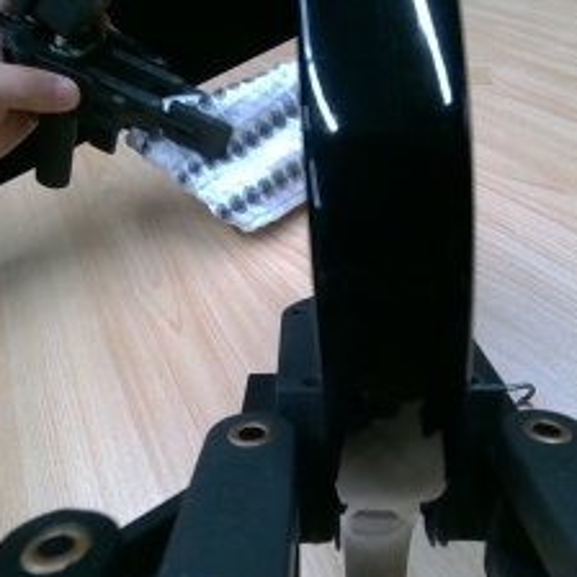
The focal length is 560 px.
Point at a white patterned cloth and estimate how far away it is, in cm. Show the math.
Location: (245, 184)
Edge pixels: (208, 96), (270, 220)
Apparent span = sqrt((270 - 208)**2 + (220 - 96)**2) = 139 px
Actual span ~ 8.6 cm
Depth = focal length * actual span / apparent span = 560 * 8.6 / 139 = 34.6 cm
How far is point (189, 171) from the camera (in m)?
0.35
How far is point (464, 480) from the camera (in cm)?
7.9
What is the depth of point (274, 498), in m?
0.06
